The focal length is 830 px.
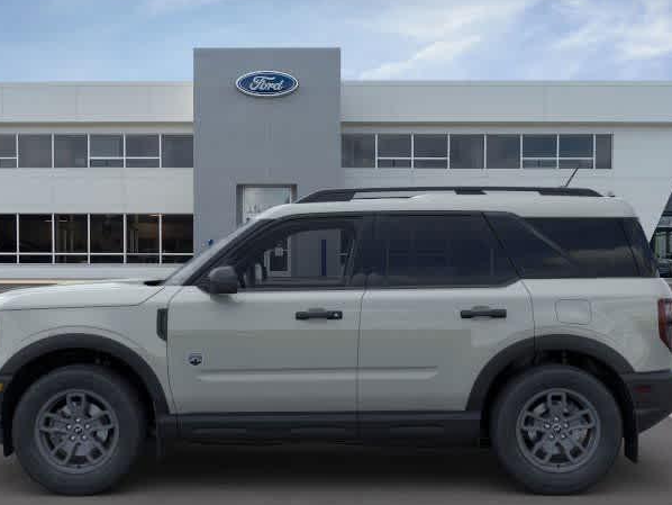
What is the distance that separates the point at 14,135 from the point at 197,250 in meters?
9.56

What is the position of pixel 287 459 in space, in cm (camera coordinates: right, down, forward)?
(-35, 148, 590)

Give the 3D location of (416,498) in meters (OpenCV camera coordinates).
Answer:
(0.48, 1.48, 4.97)

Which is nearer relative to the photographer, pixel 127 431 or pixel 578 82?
pixel 127 431

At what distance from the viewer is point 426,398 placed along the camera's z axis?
499 centimetres

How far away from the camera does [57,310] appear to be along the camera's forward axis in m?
5.01

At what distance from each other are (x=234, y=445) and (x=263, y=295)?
1836mm

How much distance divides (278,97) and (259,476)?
2531 cm

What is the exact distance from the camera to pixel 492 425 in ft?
16.5

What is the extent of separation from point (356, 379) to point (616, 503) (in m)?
1.69

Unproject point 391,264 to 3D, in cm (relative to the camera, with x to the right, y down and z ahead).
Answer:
(35, 8, 514)

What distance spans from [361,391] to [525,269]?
4.18 feet

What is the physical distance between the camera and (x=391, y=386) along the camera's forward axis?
4.98 metres

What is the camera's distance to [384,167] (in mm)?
32338

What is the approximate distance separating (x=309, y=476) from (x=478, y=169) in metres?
28.1

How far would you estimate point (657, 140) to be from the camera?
108 feet

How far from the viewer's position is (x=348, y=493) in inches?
200

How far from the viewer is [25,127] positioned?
32.9 meters

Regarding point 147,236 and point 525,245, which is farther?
point 147,236

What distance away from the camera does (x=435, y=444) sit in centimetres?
507
